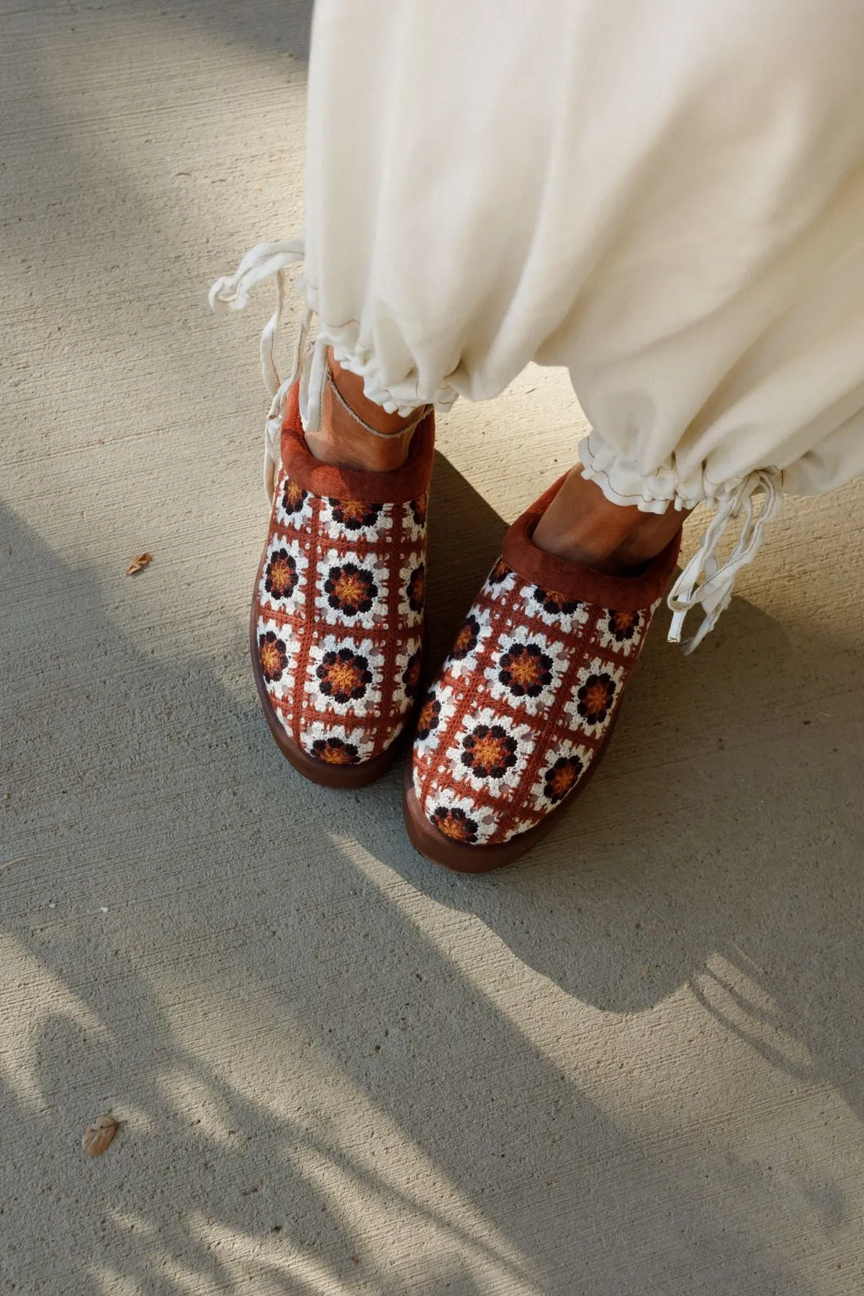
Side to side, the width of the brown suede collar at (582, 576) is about 10.0 centimetres.
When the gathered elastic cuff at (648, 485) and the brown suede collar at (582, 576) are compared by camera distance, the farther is the brown suede collar.
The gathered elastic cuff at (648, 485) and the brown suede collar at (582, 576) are 16.3 centimetres apart.
